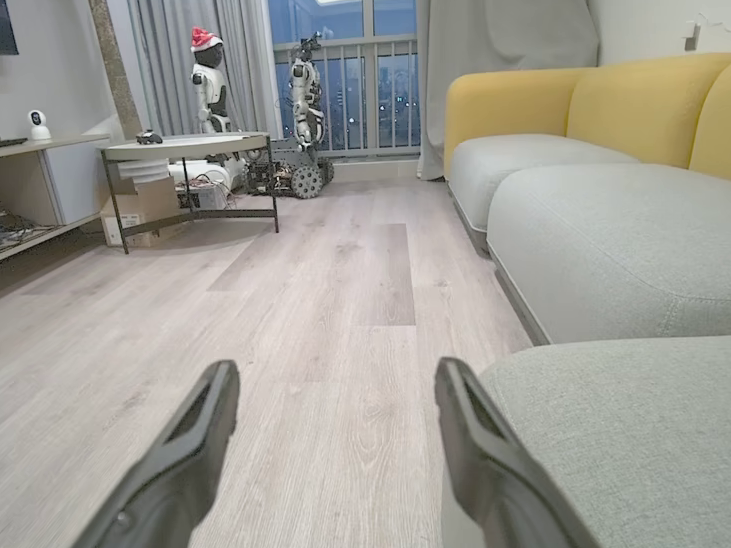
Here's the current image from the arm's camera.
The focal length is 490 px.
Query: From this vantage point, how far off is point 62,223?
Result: Roughly 201.2cm.
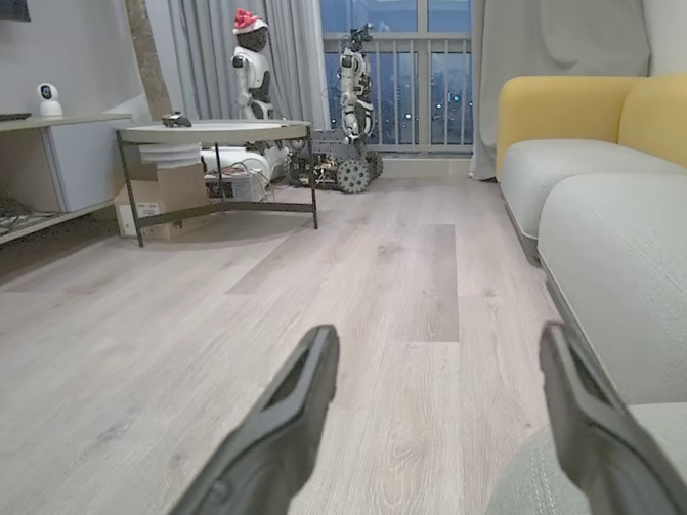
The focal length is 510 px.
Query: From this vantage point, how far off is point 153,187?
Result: Roughly 222.3cm.
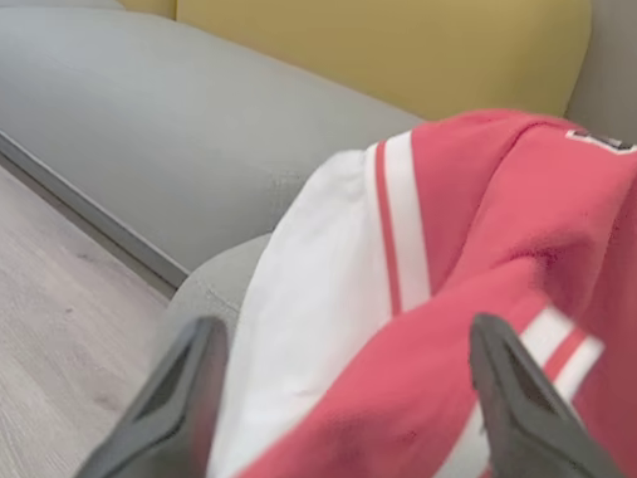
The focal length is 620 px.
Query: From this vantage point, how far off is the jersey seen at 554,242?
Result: Roughly 15.4cm.
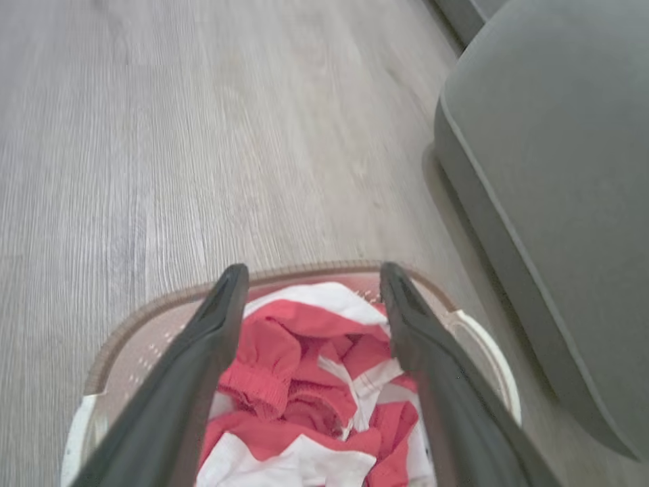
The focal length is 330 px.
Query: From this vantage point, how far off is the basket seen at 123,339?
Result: Roughly 21.3cm.
